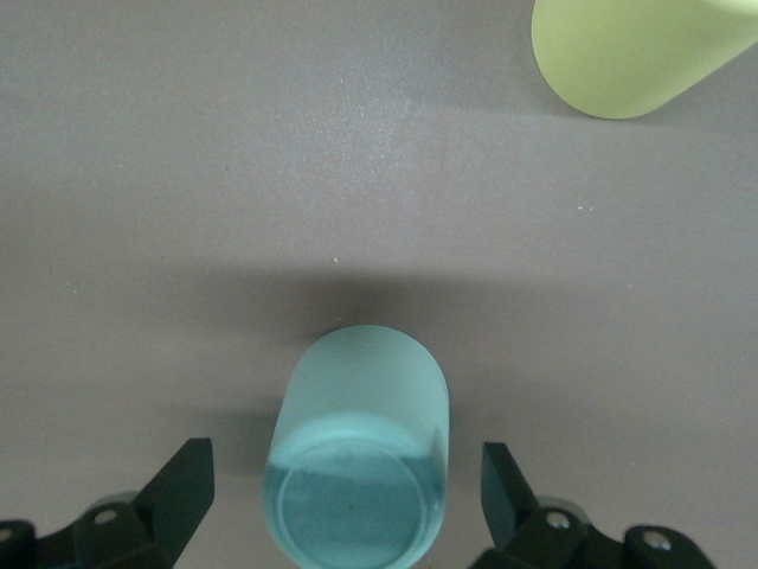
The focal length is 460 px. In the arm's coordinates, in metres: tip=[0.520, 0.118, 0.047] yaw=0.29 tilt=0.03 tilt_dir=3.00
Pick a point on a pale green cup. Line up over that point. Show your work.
Pale green cup: at (358, 455)
Spot straight below the gripper: (351, 453)
Offset right in the picture ≈ 0.005 m
Offset up in the picture ≈ 0.015 m
Picture right, in the arm's axes = (cos(yaw), sin(yaw)) = (cos(0.29), sin(0.29)) = (0.958, 0.286)
Picture up, in the arm's axes = (-sin(yaw), cos(yaw)) = (-0.286, 0.958)
Move = offset right × picture right + offset up × picture up = 0.005 × (0.958, 0.286) + 0.015 × (-0.286, 0.958) = (0.001, 0.016) m
New position = tip + move = (0.520, 0.118) + (0.001, 0.016) = (0.521, 0.134) m
Distance to move = √(0.001² + 0.016²) = 0.016 m
Lined up before the move (within 0.02 m)? 0.016 < 0.02, so yes
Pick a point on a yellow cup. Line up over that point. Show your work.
Yellow cup: at (634, 53)
Spot straight below the gripper: (351, 453)
Offset right in the picture ≈ 0.095 m
Offset up in the picture ≈ 0.137 m
Picture right, in the arm's axes = (cos(yaw), sin(yaw)) = (cos(0.29), sin(0.29)) = (0.958, 0.286)
Picture up, in the arm's axes = (-sin(yaw), cos(yaw)) = (-0.286, 0.958)
Move = offset right × picture right + offset up × picture up = 0.095 × (0.958, 0.286) + 0.137 × (-0.286, 0.958) = (0.052, 0.158) m
New position = tip + move = (0.520, 0.118) + (0.052, 0.158) = (0.572, 0.276) m
Distance to move = √(0.052² + 0.158²) = 0.166 m
Lined up before the move (within 0.02 m)? 0.166 ≥ 0.02, so no
